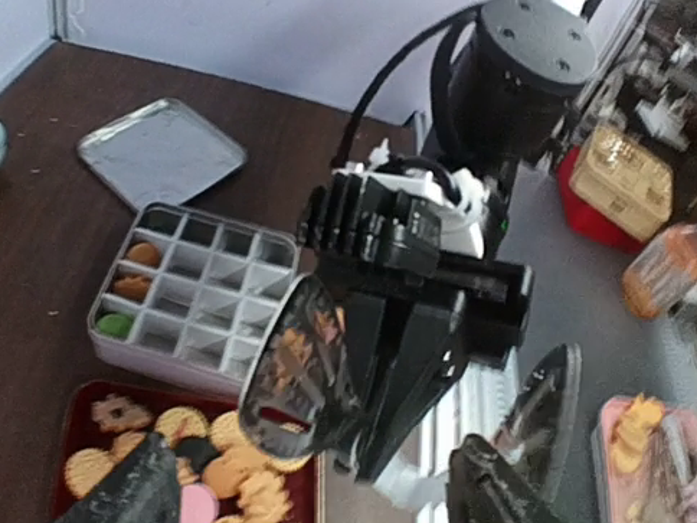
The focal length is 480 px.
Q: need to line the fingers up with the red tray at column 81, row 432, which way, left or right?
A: left
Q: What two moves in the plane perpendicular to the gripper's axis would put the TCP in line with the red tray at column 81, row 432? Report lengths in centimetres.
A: 21.5 to the left, 26.0 down
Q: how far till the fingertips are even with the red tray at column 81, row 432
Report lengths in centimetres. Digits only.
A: 20.1
